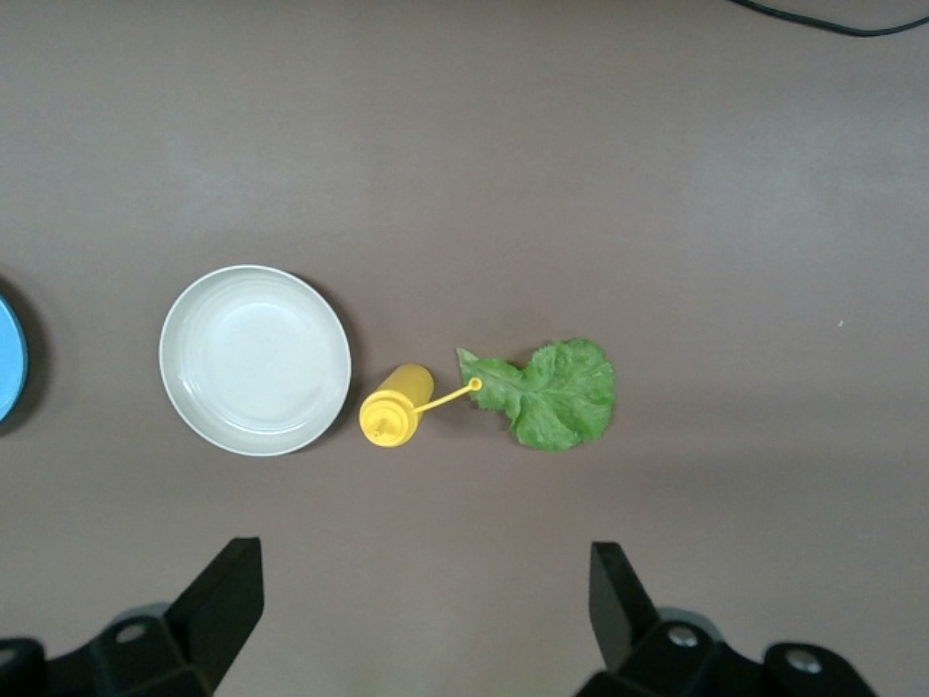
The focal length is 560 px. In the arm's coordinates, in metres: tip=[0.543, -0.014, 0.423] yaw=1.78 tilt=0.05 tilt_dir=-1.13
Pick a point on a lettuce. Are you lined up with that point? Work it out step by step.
Lettuce: pixel (552, 392)
Spot straight below the gripper: (472, 357)
Gap right in the picture ~ 0.082 m
Gap up in the picture ~ -0.035 m
Picture right, in the arm's axes = (cos(yaw), sin(yaw)) = (cos(1.78), sin(1.78)) = (-0.208, 0.978)
Picture up, in the arm's axes = (-sin(yaw), cos(yaw)) = (-0.978, -0.208)
Move = gap right * picture right + gap up * picture up = 0.082 * (-0.208, 0.978) + (-0.035) * (-0.978, -0.208) = (0.017, 0.087) m
Goal = tip + move = (0.543, -0.014) + (0.017, 0.087) = (0.560, 0.073) m
Distance to move = sqrt(0.017**2 + 0.087**2) = 0.089 m
Lined up (within 0.02 m)? 0.089 >= 0.02, so no
